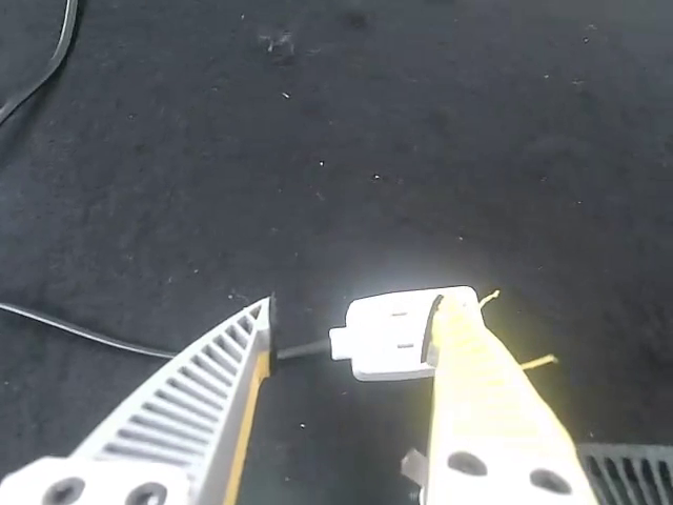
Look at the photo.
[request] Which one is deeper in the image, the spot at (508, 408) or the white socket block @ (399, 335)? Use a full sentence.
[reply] Between the white socket block @ (399, 335) and the spot at (508, 408), the object deeper in the scene is the white socket block @ (399, 335).
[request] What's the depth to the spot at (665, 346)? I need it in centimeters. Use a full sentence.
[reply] The camera sees the spot at (665, 346) at a depth of 20.0 centimeters.
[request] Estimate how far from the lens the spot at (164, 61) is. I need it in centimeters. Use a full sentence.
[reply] Measured from the camera, the spot at (164, 61) is 25.1 centimeters away.
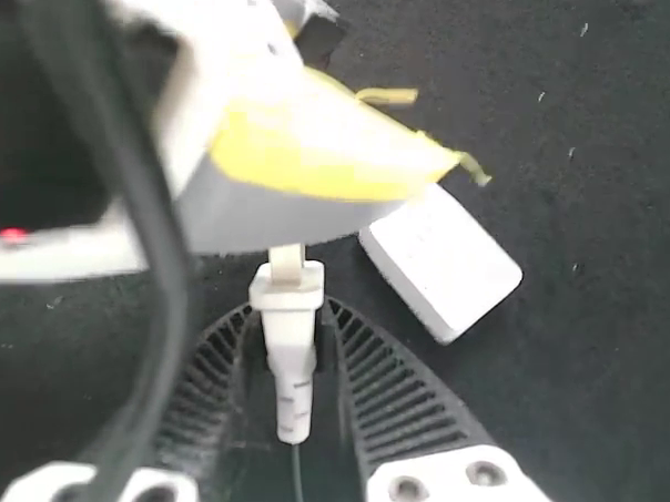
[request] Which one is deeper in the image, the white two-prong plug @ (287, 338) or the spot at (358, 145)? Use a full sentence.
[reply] Between the spot at (358, 145) and the white two-prong plug @ (287, 338), the object deeper in the scene is the white two-prong plug @ (287, 338).
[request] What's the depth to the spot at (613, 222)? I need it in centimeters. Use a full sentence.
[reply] The camera sees the spot at (613, 222) at a depth of 18.7 centimeters.
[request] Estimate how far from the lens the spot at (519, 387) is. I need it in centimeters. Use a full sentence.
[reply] Measured from the camera, the spot at (519, 387) is 16.5 centimeters away.
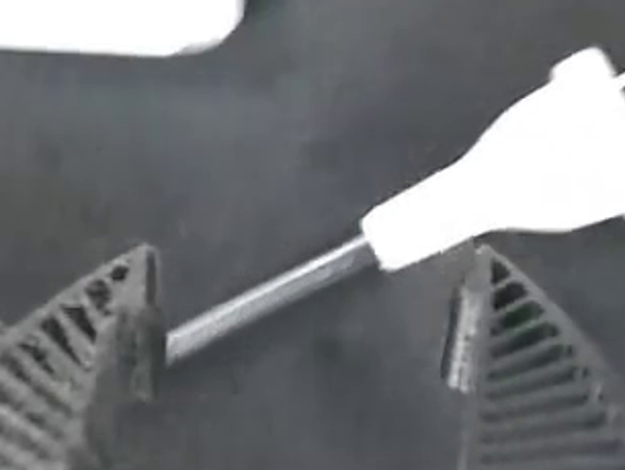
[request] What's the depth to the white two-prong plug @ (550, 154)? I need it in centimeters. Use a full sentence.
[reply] The camera sees the white two-prong plug @ (550, 154) at a depth of 13.0 centimeters.
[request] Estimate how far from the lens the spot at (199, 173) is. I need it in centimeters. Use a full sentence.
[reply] Measured from the camera, the spot at (199, 173) is 14.8 centimeters away.
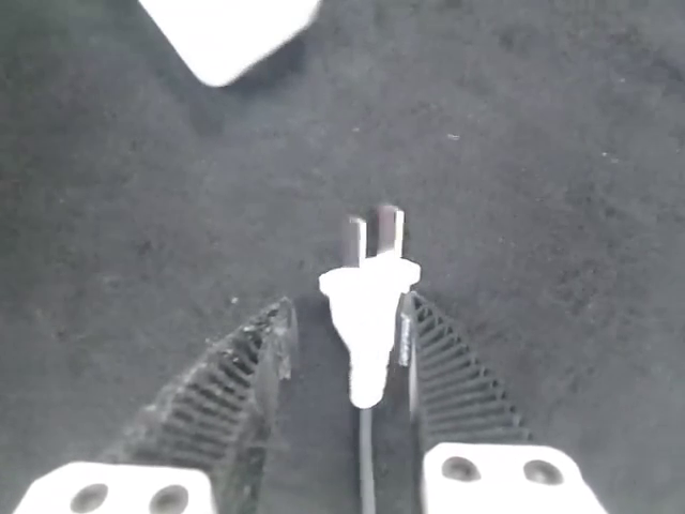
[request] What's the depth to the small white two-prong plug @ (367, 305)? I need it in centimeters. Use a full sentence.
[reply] The camera sees the small white two-prong plug @ (367, 305) at a depth of 11.5 centimeters.
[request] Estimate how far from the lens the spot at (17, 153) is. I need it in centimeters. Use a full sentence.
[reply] Measured from the camera, the spot at (17, 153) is 10.7 centimeters away.
